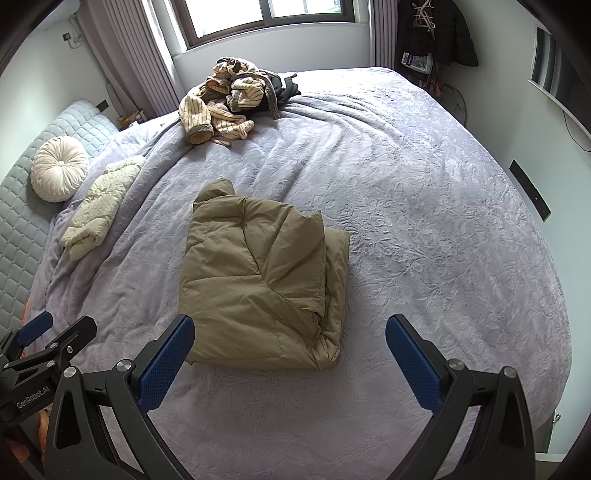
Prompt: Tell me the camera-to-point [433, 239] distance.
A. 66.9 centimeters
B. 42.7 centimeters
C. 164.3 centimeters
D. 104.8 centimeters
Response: B

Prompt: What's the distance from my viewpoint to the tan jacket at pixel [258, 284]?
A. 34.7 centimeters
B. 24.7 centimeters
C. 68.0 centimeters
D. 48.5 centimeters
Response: A

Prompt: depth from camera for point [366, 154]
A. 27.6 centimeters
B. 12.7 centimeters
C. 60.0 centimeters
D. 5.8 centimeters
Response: C

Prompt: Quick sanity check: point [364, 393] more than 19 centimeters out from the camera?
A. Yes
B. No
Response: A

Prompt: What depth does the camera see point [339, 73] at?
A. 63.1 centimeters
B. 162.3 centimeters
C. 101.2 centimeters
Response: C

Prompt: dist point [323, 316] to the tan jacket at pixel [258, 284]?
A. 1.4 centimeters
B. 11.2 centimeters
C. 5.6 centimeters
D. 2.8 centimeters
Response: B

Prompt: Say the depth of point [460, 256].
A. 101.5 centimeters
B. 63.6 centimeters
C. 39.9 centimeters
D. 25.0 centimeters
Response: C

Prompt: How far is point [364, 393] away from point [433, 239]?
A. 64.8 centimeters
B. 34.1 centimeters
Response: B

